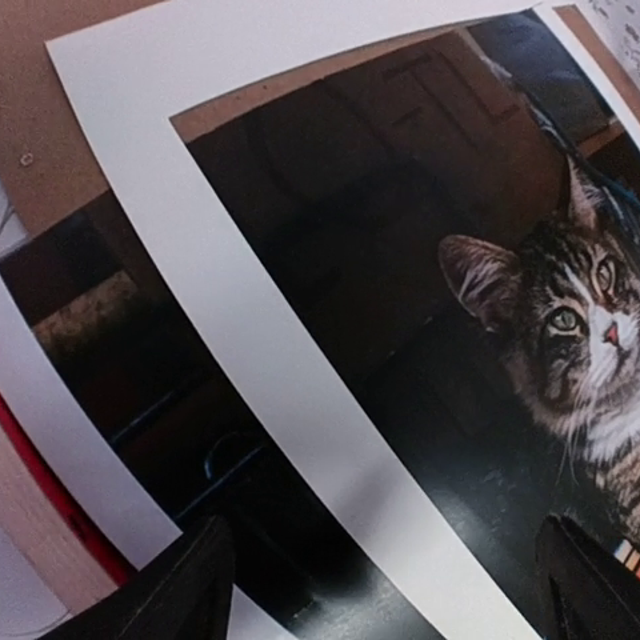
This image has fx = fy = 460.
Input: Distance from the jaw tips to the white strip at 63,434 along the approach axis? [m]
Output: I'd say 0.011 m.
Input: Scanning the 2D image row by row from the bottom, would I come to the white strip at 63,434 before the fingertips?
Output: No.
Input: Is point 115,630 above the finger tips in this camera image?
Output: No.
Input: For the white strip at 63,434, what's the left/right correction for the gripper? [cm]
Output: It's 8.5 cm to the left.
